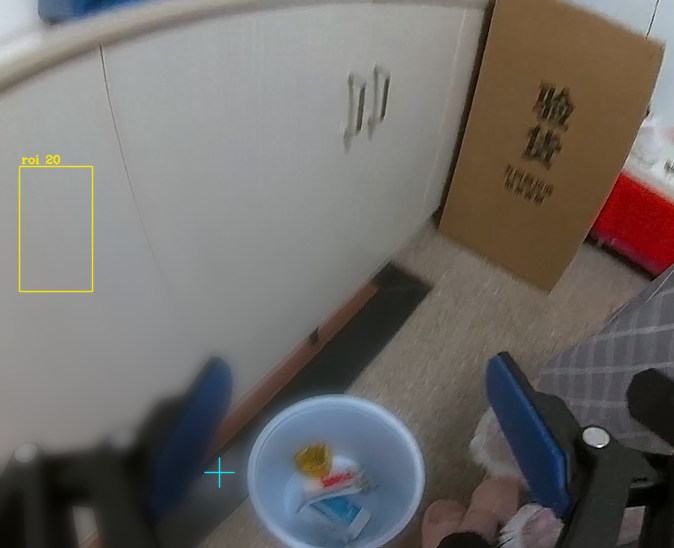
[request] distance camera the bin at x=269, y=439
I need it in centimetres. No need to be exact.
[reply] 52 cm.
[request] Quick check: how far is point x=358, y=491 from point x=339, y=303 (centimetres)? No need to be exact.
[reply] 45 cm.
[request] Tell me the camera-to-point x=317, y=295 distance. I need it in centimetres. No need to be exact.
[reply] 79 cm.
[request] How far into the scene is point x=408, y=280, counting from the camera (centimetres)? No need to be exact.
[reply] 109 cm.
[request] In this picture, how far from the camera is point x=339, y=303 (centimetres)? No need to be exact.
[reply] 92 cm.
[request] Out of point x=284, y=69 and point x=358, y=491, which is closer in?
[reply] Point x=284, y=69.
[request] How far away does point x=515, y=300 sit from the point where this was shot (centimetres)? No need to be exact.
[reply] 105 cm.
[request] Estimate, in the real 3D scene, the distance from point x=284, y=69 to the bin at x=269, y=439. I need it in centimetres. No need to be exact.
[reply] 50 cm.
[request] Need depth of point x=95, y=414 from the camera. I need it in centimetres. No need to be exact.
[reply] 41 cm.
